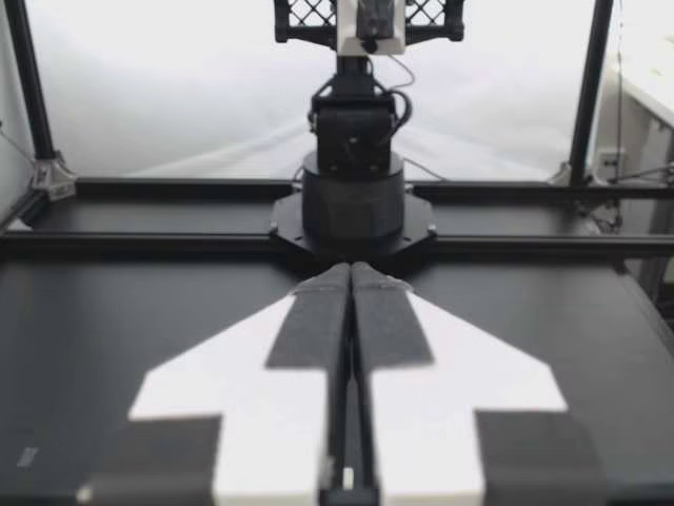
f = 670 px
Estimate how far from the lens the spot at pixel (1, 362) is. About 60.7 centimeters from the camera.
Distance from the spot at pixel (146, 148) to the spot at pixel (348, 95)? Somewhere around 45.2 centimeters.
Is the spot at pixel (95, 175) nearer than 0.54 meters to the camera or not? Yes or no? No.
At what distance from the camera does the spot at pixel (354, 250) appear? About 74.6 centimeters from the camera.
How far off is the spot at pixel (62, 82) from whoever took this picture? About 95.3 centimeters from the camera.
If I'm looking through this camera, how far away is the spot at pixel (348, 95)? It's roughly 66.8 centimeters from the lens.
